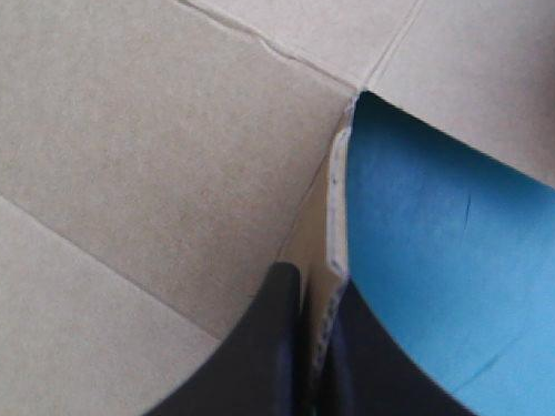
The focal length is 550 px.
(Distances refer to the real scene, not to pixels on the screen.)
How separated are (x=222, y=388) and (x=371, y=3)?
171 millimetres

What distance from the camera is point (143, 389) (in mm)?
223

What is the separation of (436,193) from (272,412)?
15.2 cm

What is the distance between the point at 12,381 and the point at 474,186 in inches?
7.67

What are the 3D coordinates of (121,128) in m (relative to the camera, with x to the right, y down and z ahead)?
(-0.062, -0.032, 0.221)

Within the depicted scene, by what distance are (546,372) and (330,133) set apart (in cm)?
11.8

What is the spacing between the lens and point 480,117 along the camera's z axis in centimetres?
20.1

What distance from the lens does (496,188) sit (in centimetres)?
20.2

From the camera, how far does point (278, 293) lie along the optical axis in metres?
0.103

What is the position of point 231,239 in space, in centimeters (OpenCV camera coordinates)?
(-1.8, 1.2, 21.7)

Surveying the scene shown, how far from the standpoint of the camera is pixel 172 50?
0.713ft

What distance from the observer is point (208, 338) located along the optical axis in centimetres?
21.9

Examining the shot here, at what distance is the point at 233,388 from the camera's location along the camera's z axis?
0.075m

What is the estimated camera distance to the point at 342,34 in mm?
207

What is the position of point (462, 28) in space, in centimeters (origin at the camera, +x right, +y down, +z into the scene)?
(7.0, -6.8, 20.0)

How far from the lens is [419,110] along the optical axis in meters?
0.204

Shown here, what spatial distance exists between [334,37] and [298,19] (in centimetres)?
1.6

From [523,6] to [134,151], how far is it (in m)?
0.159
